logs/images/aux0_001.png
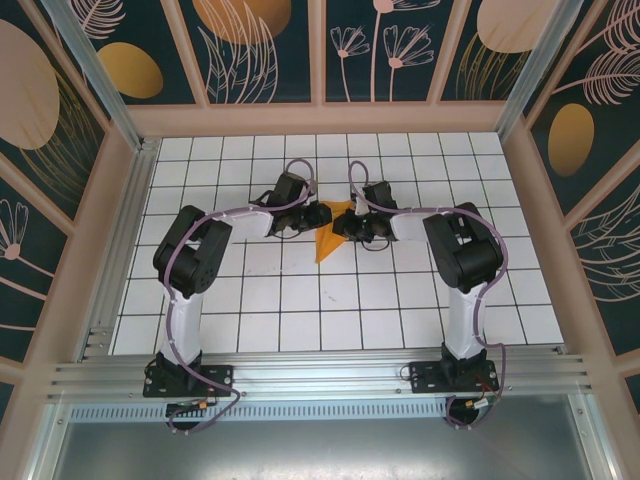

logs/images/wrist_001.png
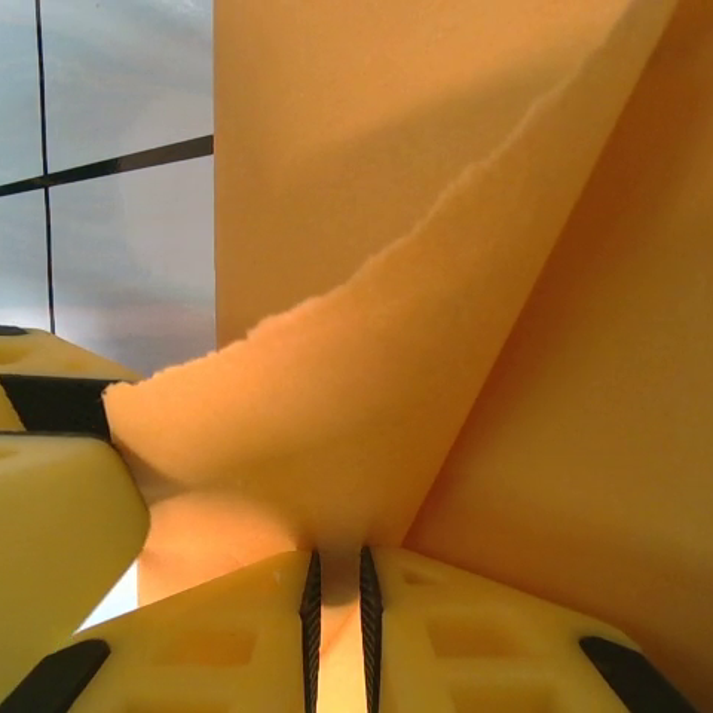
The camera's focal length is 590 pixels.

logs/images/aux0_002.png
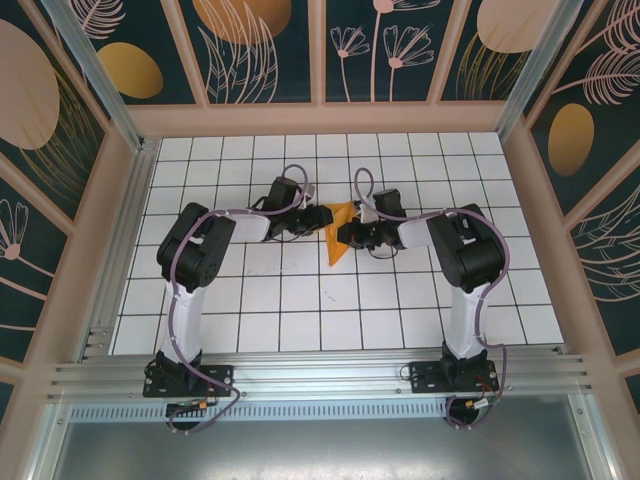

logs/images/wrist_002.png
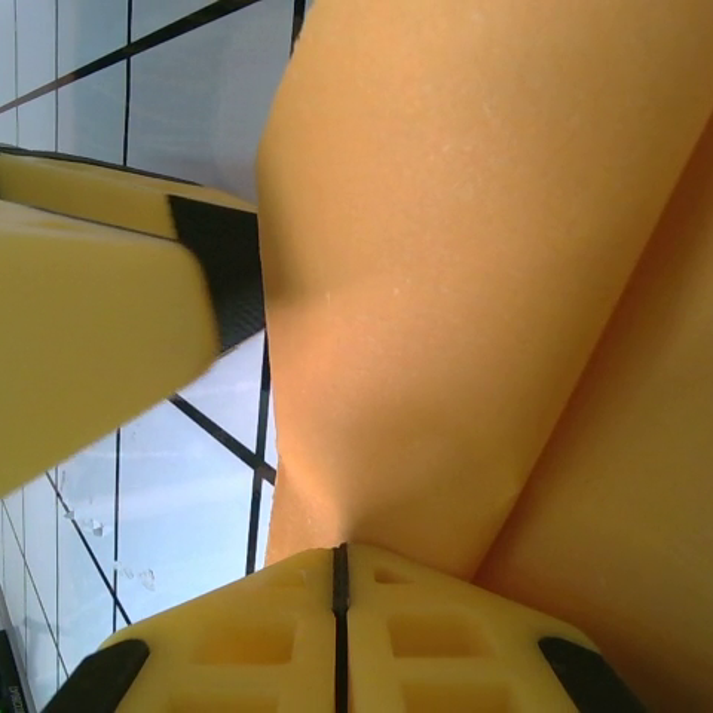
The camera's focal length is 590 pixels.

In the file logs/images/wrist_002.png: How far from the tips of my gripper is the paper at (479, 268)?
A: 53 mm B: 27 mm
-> A
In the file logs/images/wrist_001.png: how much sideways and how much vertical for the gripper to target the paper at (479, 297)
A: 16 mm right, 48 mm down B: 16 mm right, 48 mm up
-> B
